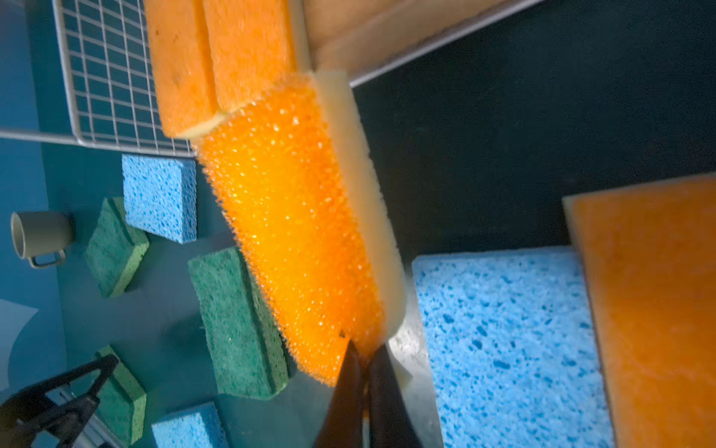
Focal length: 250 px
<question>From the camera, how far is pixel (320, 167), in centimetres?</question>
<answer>8 centimetres</answer>
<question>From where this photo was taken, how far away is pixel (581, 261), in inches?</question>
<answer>4 inches</answer>
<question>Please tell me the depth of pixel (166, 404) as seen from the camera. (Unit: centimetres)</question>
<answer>32 centimetres</answer>
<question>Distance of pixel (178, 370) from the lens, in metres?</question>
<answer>0.30 metres</answer>
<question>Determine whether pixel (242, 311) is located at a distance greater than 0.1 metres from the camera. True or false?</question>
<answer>True</answer>
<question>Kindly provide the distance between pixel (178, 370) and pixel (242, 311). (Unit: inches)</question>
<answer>7 inches</answer>
